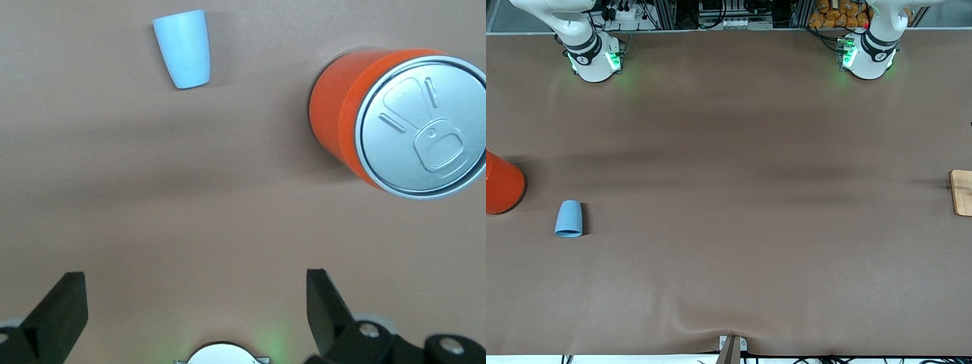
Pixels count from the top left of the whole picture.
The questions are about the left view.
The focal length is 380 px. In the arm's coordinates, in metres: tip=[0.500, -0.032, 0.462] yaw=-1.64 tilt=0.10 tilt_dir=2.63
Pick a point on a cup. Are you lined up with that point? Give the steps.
Cup: pixel (181, 48)
Going straight down, the gripper lands at: (224, 117)
Error right in the picture ~ -0.058 m
Error up in the picture ~ 0.110 m
Picture right, in the arm's axes = (cos(yaw), sin(yaw)) = (cos(-1.64), sin(-1.64)) = (-0.069, -0.998)
Picture up, in the arm's axes = (-sin(yaw), cos(yaw)) = (0.998, -0.069)
Move = error right * picture right + error up * picture up = -0.058 * (-0.069, -0.998) + 0.110 * (0.998, -0.069) = (0.114, 0.050) m
Goal = tip + move = (0.500, -0.032) + (0.114, 0.050) = (0.614, 0.018) m
Length of the move = sqrt(0.114**2 + 0.050**2) = 0.124 m
Lined up (within 0.02 m)? 0.124 >= 0.02, so no
